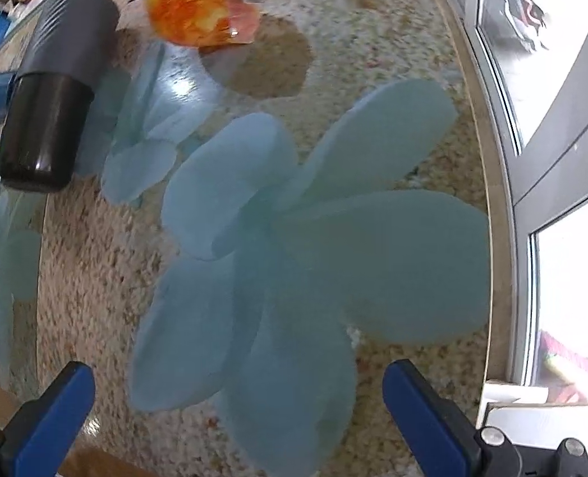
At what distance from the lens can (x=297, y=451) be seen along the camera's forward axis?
0.167m

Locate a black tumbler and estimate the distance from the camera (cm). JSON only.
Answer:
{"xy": [53, 91], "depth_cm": 21.2}

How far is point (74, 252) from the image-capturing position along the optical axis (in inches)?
9.73

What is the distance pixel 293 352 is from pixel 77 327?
184 mm

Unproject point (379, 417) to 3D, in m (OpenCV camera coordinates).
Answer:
(0.047, 0.091, 0.158)

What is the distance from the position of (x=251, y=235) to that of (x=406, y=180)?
0.092 metres

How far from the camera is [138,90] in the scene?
0.824ft

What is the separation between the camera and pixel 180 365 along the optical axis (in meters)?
0.199

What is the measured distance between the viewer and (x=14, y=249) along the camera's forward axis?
286 millimetres

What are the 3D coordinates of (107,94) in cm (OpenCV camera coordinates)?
(-16.6, -13.8, 26.5)

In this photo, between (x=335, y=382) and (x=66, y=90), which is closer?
(x=335, y=382)

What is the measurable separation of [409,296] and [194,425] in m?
0.151

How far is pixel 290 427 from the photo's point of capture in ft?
0.561

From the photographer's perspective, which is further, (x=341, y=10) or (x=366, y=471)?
(x=341, y=10)

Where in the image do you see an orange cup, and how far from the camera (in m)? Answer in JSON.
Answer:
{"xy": [205, 1], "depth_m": 0.170}

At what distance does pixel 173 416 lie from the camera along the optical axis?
194 mm

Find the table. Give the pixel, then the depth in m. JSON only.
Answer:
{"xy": [401, 69], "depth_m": 0.183}

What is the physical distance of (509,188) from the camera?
0.858 meters

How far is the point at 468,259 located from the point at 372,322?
0.059 meters

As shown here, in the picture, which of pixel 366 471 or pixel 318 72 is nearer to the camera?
pixel 366 471
